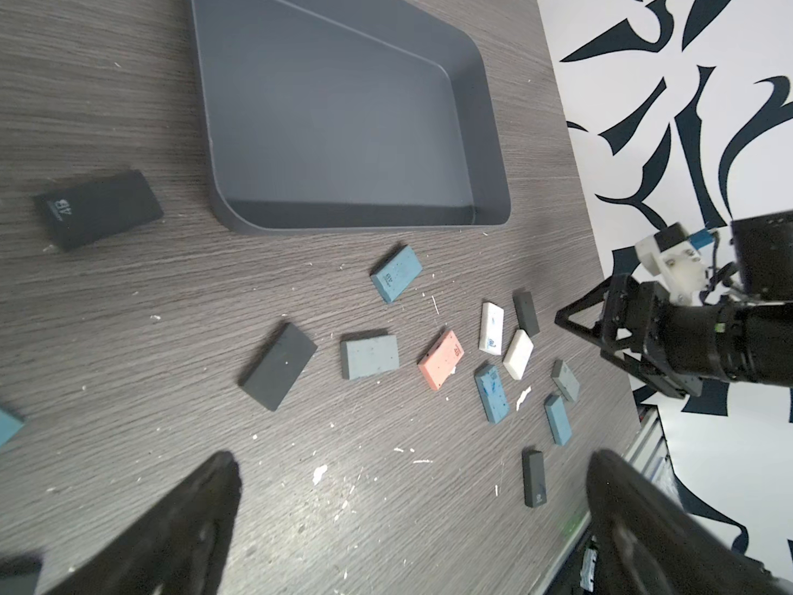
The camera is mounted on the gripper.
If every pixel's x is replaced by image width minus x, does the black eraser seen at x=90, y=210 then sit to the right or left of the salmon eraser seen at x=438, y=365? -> Right
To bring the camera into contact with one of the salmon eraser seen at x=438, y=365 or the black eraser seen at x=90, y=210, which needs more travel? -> The salmon eraser
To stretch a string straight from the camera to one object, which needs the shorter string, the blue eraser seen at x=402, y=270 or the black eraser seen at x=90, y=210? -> The black eraser
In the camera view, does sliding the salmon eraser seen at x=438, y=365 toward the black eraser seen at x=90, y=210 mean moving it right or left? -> Left
